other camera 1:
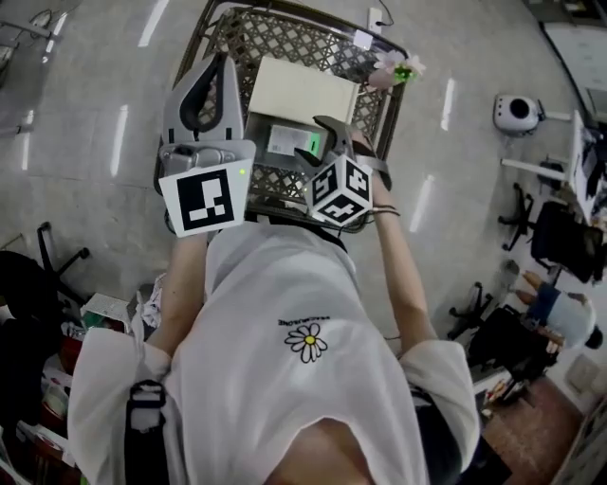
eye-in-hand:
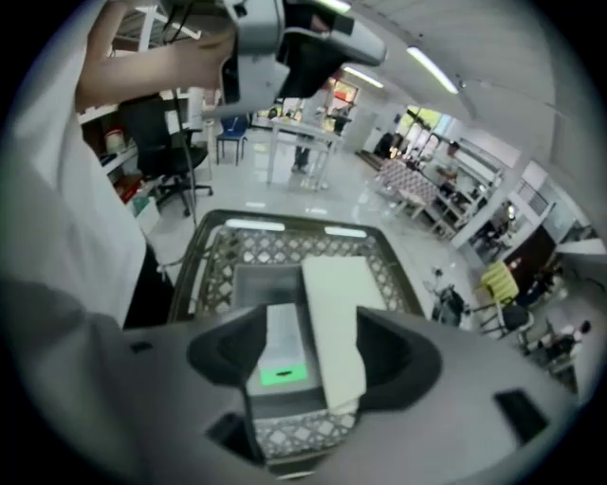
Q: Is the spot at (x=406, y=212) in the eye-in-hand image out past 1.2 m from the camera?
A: yes
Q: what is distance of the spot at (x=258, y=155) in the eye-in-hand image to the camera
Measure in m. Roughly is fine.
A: about 2.6 m
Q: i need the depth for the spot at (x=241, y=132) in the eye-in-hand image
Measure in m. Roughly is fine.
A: about 1.9 m
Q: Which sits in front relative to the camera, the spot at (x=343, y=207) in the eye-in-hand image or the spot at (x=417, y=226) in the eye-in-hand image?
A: the spot at (x=343, y=207) in the eye-in-hand image
